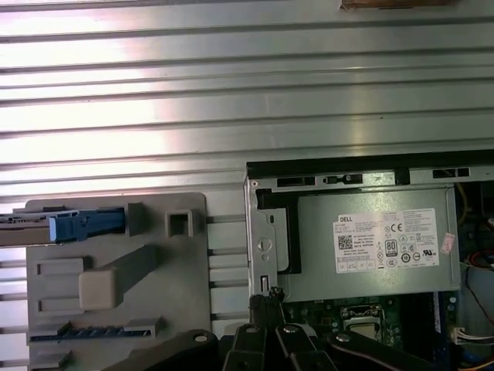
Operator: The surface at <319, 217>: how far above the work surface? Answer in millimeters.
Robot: 157 mm
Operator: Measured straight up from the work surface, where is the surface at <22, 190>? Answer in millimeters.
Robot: 0 mm
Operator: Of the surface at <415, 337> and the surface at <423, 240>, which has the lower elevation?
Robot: the surface at <415, 337>
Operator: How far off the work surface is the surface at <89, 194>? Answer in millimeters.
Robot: 0 mm
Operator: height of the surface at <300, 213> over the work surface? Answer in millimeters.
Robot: 157 mm
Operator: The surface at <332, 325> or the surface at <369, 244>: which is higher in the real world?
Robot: the surface at <369, 244>
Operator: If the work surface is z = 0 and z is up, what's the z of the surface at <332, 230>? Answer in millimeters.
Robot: 156 mm
